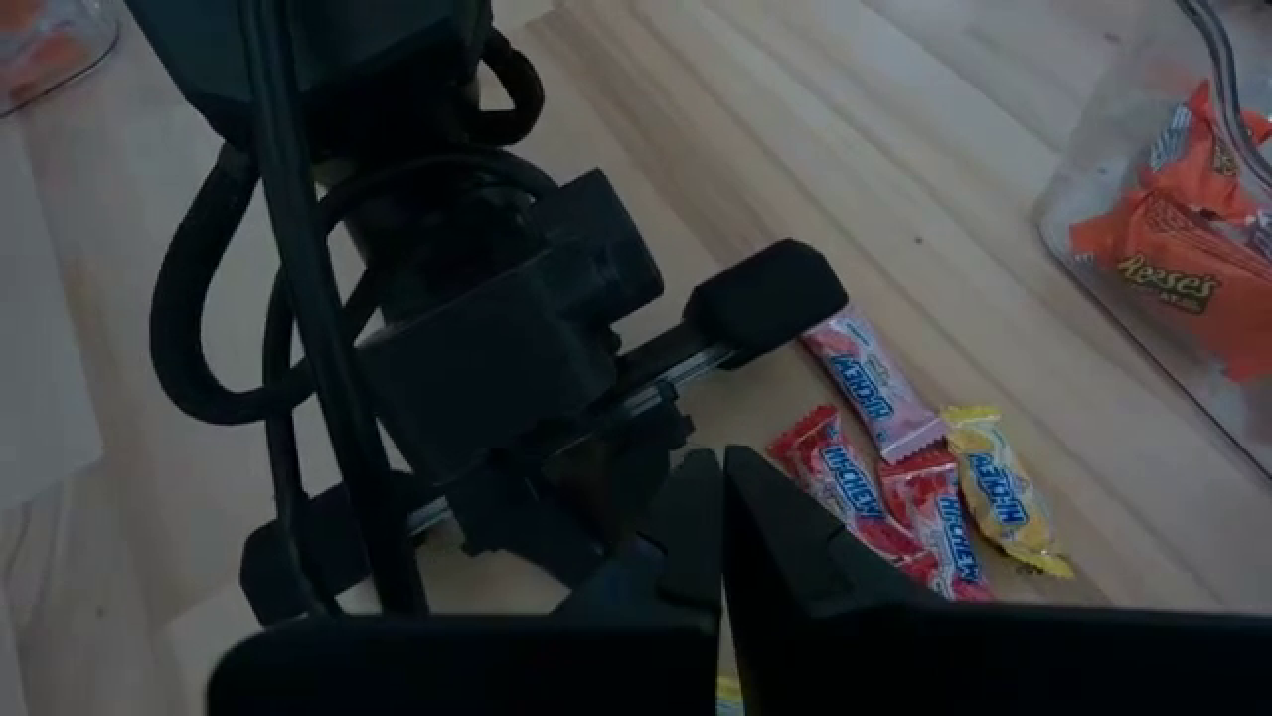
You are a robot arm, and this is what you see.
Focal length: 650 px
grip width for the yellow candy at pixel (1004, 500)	0.8 in
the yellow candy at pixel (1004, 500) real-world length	2.2 in
